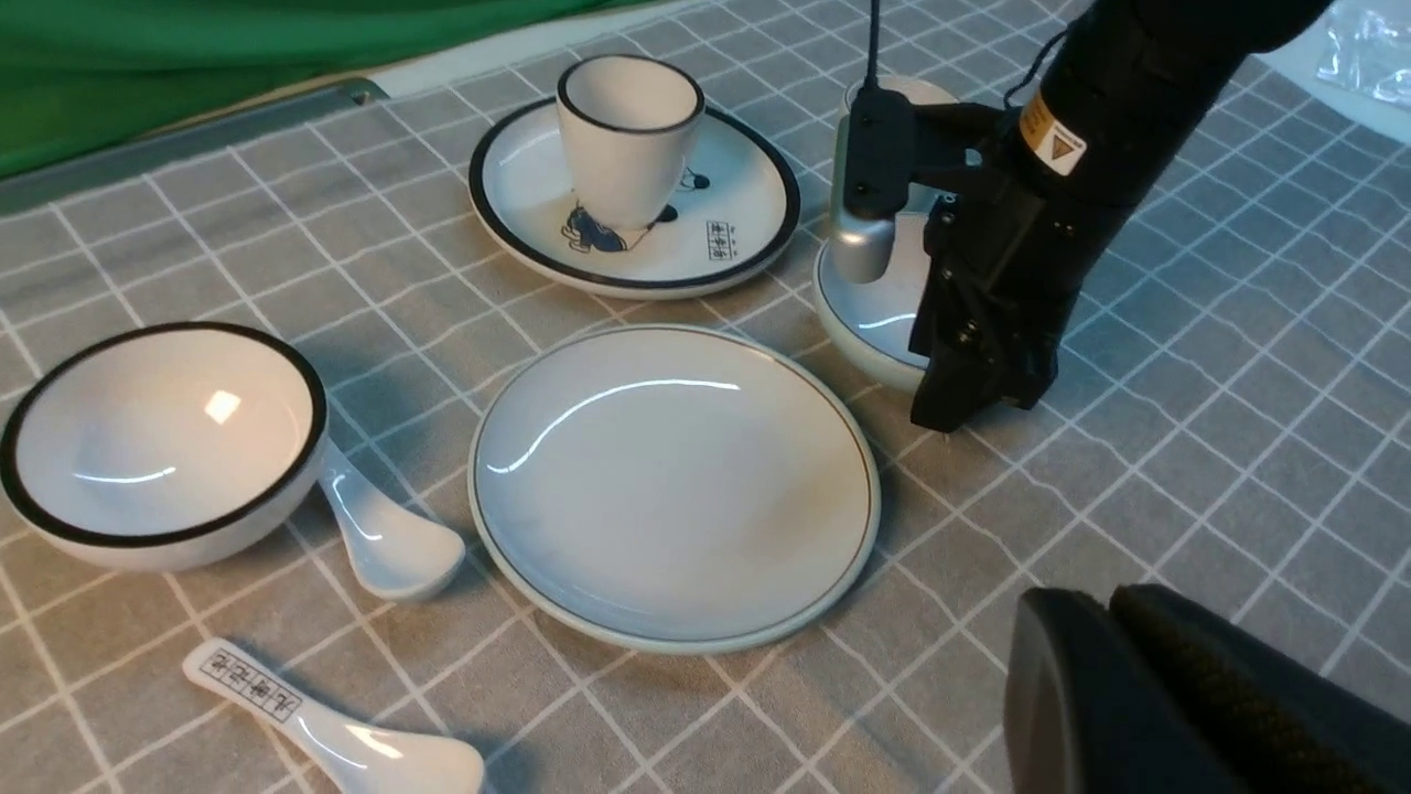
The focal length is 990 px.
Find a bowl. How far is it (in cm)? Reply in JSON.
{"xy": [163, 439], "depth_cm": 40.7}
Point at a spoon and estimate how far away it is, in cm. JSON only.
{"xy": [404, 549], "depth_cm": 40.4}
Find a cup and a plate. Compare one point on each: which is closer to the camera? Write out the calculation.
Cup: at (629, 97), depth: about 54.2 cm
Plate: at (674, 472), depth: about 45.2 cm
Compare the depths: 45.2 < 54.2
Answer: plate
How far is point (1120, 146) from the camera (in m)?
0.35
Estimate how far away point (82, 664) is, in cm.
36.5
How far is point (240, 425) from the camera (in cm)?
41.2
